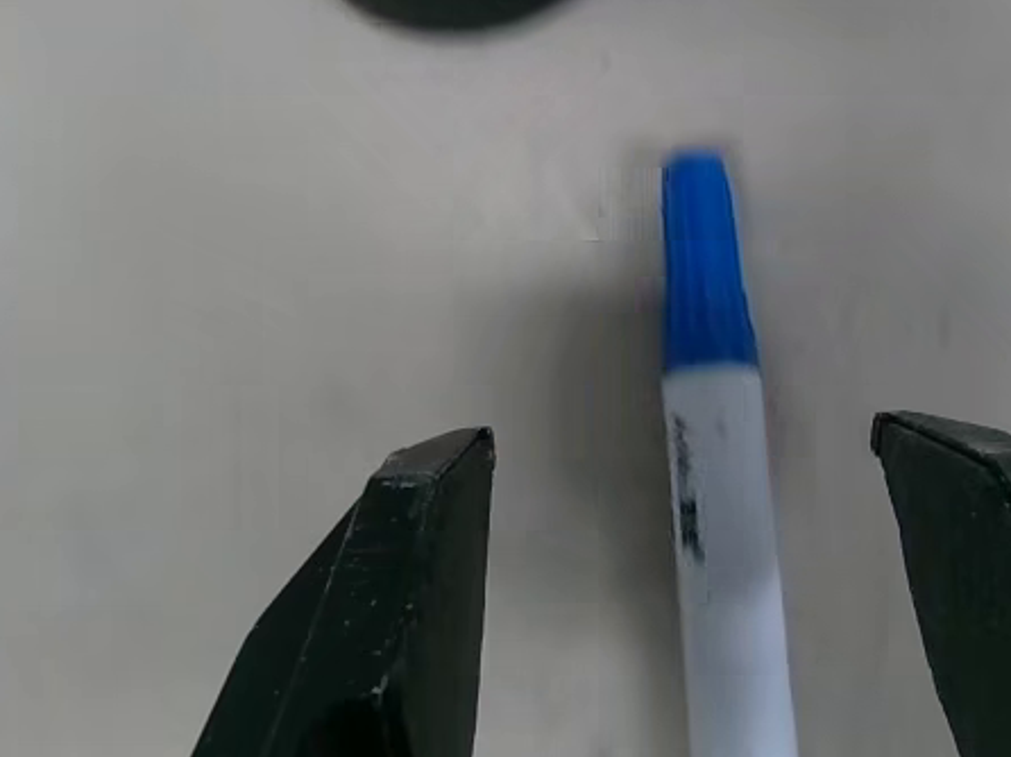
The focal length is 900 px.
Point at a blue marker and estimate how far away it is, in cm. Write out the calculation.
Pixel: (731, 608)
Edges: (674, 528), (773, 519)
Span in pixels = √((773 - 674)² + (528 - 519)²) = 99 px
Actual span ≈ 1.3 cm
Depth = focal length × actual span / span in pixels = 900 × 1.3 / 99 = 11.8 cm
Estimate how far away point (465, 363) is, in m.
0.137
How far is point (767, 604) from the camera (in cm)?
11.5
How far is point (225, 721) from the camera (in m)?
0.062
